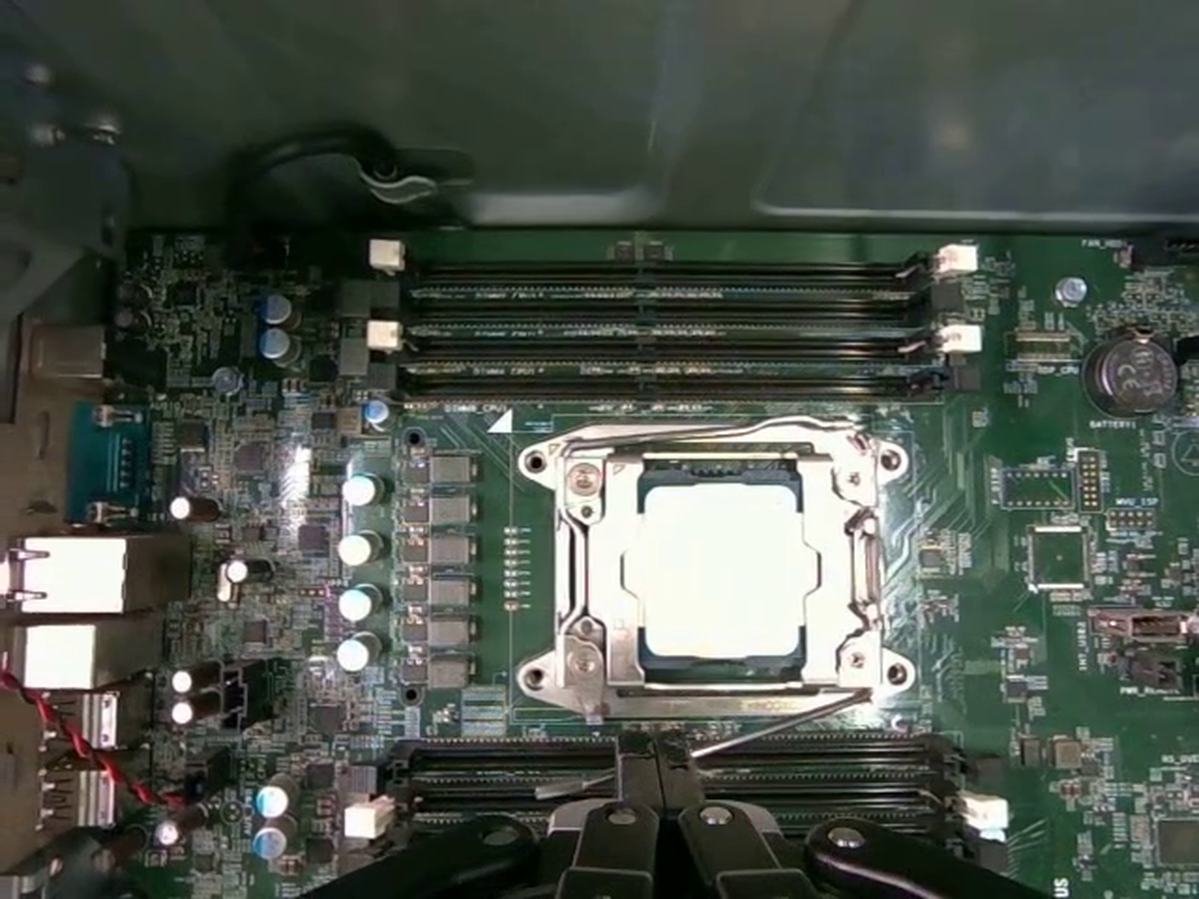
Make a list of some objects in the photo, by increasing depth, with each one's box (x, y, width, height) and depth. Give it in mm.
- red twisted wire: [0, 669, 185, 138]; 162 mm
- silver cylindrical capacitor: [154, 803, 56, 45]; 176 mm
- silver cylindrical capacitor: [170, 689, 53, 38]; 179 mm
- silver cylindrical capacitor: [251, 815, 45, 47]; 180 mm
- silver cylindrical capacitor: [225, 558, 49, 26]; 180 mm
- silver cylindrical capacitor: [255, 774, 45, 44]; 181 mm
- silver cylindrical capacitor: [169, 496, 54, 27]; 181 mm
- silver cylindrical capacitor: [170, 661, 53, 34]; 182 mm
- silver cylindrical capacitor: [335, 631, 47, 41]; 183 mm
- silver cylindrical capacitor: [339, 584, 43, 40]; 184 mm
- silver cylindrical capacitor: [337, 530, 49, 36]; 185 mm
- silver cylindrical capacitor: [341, 474, 45, 34]; 186 mm
- silver cylindrical capacitor: [363, 399, 29, 32]; 187 mm
- silver cylindrical capacitor: [259, 328, 43, 39]; 188 mm
- silver cylindrical capacitor: [259, 292, 41, 38]; 189 mm
- black memory slot: [399, 369, 545, 32]; 191 mm
- green motherboard: [71, 232, 1128, 667]; 195 mm
- black memory slot: [399, 332, 528, 33]; 197 mm
- black memory slot: [414, 260, 502, 30]; 198 mm

